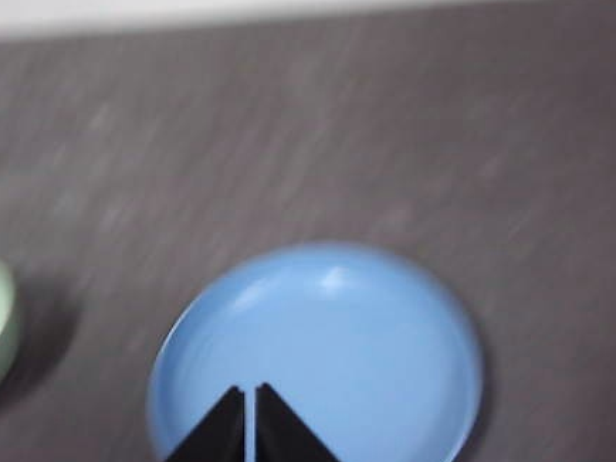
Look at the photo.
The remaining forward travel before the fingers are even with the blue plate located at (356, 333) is 274 mm.
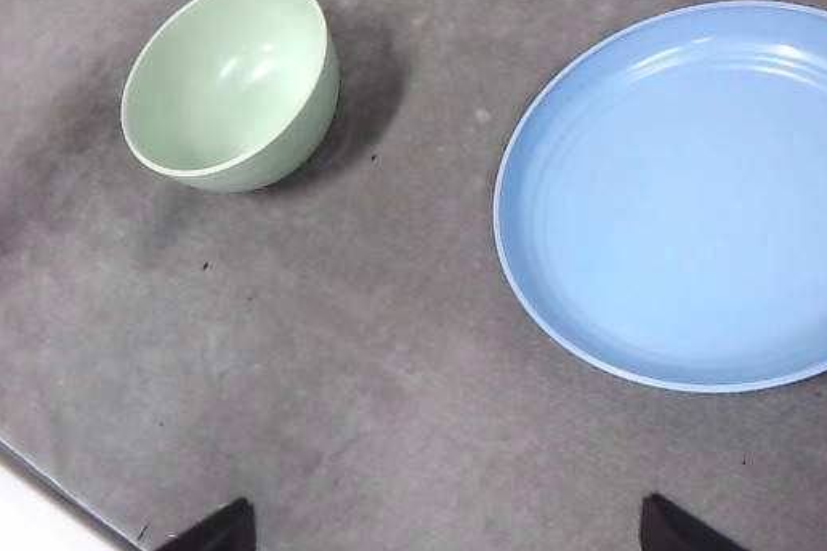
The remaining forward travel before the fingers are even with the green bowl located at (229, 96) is 389 mm.
